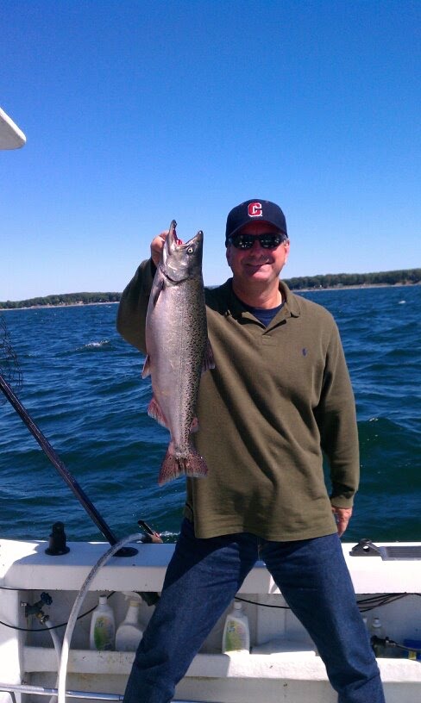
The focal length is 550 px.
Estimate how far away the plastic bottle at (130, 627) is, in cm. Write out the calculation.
Endpoints: (138, 596), (118, 651)
Physical size ≈ 36.4 cm
Size in pixels = sqrt((138 - 118)^2 + (651 - 596)^2) = 59 px
Distance from the camera = focal length * physical size / size in pixels = 550 * 36.4 / 59 = 339.3 cm
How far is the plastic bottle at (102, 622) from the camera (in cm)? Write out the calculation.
Endpoints: (105, 594), (100, 651)
Physical size ≈ 35.3 cm
Size in pixels = sqrt((105 - 100)^2 + (651 - 594)^2) = 57 px
Distance from the camera = focal length * physical size / size in pixels = 550 * 35.3 / 57 = 340.6 cm
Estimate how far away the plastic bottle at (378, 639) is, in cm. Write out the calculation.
Endpoints: (375, 616), (379, 657)
Physical size ≈ 25.5 cm
Size in pixels = sqrt((379 - 375)^2 + (657 - 616)^2) = 41 px
Distance from the camera = focal length * physical size / size in pixels = 550 * 25.5 / 41 = 342.1 cm
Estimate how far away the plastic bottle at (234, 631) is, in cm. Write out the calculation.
Endpoints: (235, 600), (235, 653)
Physical size ≈ 32.2 cm
Size in pixels = 653 - 600 = 53 px
Distance from the camera = focal length * physical size / size in pixels = 550 * 32.2 / 53 = 334.2 cm
